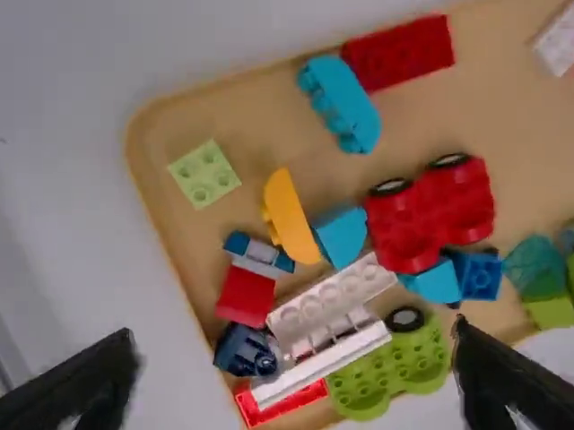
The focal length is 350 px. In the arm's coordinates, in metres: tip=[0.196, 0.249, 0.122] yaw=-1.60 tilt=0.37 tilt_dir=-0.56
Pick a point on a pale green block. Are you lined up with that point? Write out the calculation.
Pale green block: at (204, 175)
Spot straight below the gripper: (255, 241)
Offset right in the picture ≈ -0.030 m
Offset up in the picture ≈ 0.044 m
Picture right, in the arm's axes = (cos(yaw), sin(yaw)) = (cos(-1.60), sin(-1.60)) = (-0.029, -1.000)
Picture up, in the arm's axes = (-sin(yaw), cos(yaw)) = (1.000, -0.029)
Move = offset right * picture right + offset up * picture up = -0.030 * (-0.029, -1.000) + 0.044 * (1.000, -0.029) = (0.045, 0.029) m
Target = tip + move = (0.196, 0.249) + (0.045, 0.029) = (0.241, 0.278) m
Length of the move = sqrt(0.045^2 + 0.029^2) = 0.054 m
Lined up (within 0.02 m)? 0.054 >= 0.02, so no
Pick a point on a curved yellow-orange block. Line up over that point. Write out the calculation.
Curved yellow-orange block: at (289, 216)
Spot straight below the gripper: (255, 241)
Offset right in the picture ≈ 0.018 m
Offset up in the picture ≈ 0.019 m
Picture right, in the arm's axes = (cos(yaw), sin(yaw)) = (cos(-1.60), sin(-1.60)) = (-0.029, -1.000)
Picture up, in the arm's axes = (-sin(yaw), cos(yaw)) = (1.000, -0.029)
Move = offset right * picture right + offset up * picture up = 0.018 * (-0.029, -1.000) + 0.019 * (1.000, -0.029) = (0.018, -0.019) m
Target = tip + move = (0.196, 0.249) + (0.018, -0.019) = (0.214, 0.230) m
Length of the move = sqrt(0.018^2 + (-0.019)^2) = 0.026 m
Lined up to begin with (within 0.02 m)? 0.026 >= 0.02, so no
